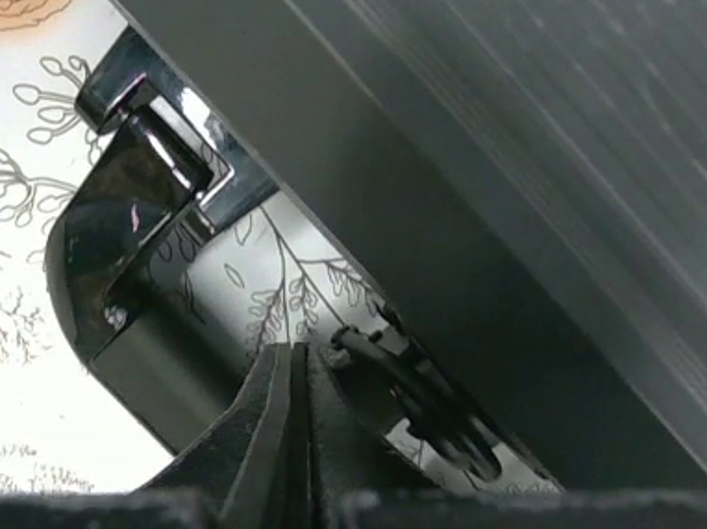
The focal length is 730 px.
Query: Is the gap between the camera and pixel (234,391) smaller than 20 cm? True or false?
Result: true
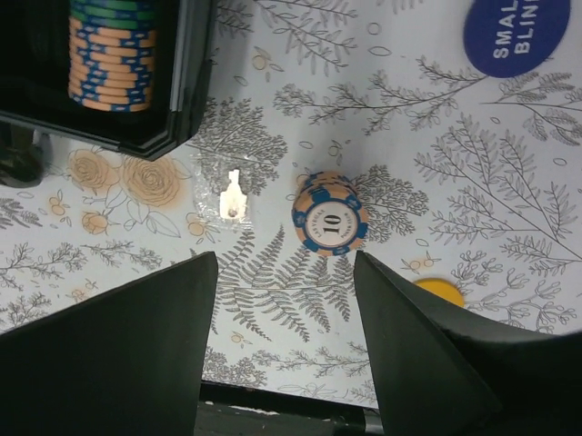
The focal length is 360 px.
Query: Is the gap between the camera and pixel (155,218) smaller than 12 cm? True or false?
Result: false
